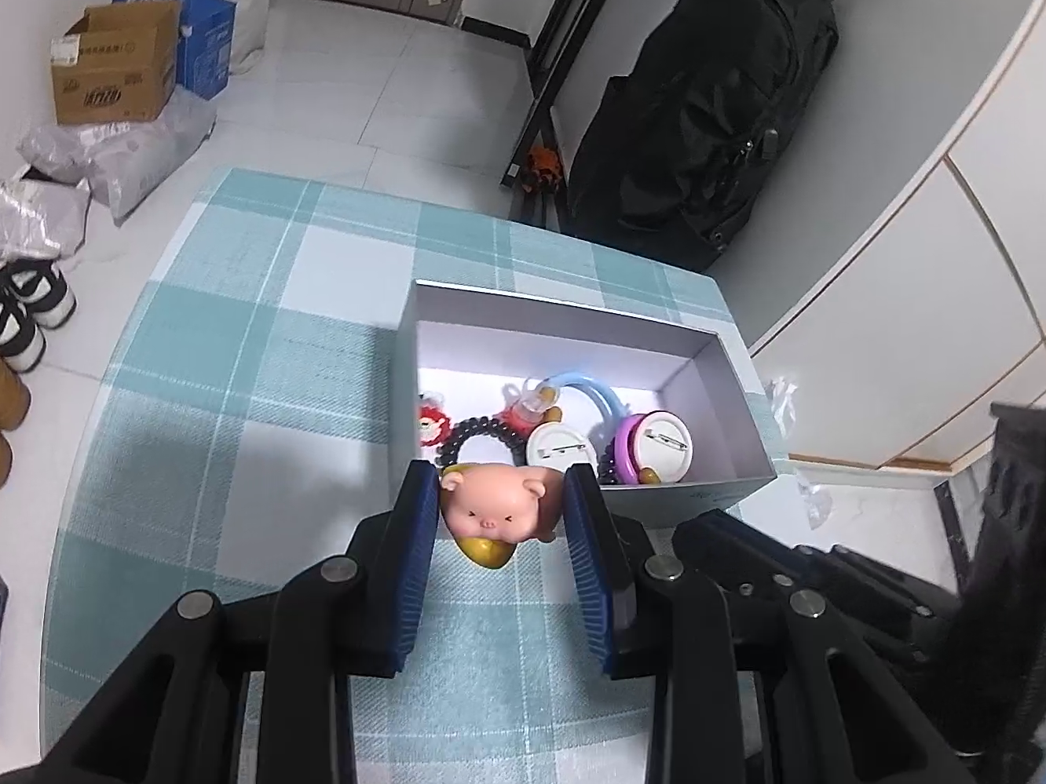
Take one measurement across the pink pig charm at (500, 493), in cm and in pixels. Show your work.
Real size ≈ 1.8 cm
Endpoints: (496, 540), (503, 463)
Size in pixels = √((503 - 496)² + (540 - 463)²) = 77 px
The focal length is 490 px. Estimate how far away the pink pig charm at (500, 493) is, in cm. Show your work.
Depth = focal length × real size / size in pixels = 490 × 1.8 / 77 = 11.5 cm
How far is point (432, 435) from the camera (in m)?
0.222
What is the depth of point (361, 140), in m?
1.107
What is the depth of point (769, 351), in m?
0.517
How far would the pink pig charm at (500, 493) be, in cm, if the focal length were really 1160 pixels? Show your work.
Depth = focal length × real size / size in pixels = 1160 × 1.8 / 77 = 27.1 cm
